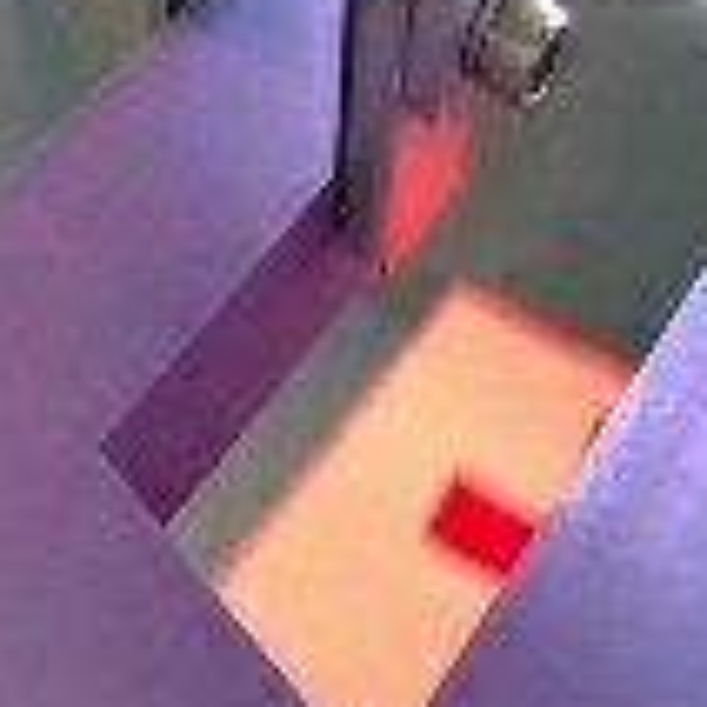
camera-to-surface at (563, 230) distance: 18 inches.
point-to-point distance the surface at (563, 230)–the surface at (496, 210): 1 inch.
the surface at (690, 636) range from camera: 6 inches.
closer to viewer the surface at (530, 530) vs the surface at (76, 323): The surface at (76, 323).
the surface at (496, 210) depth estimate: 19 inches.
